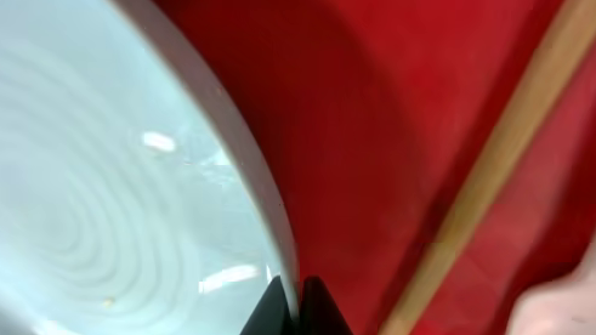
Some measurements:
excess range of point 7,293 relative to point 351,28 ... 2.9 in.
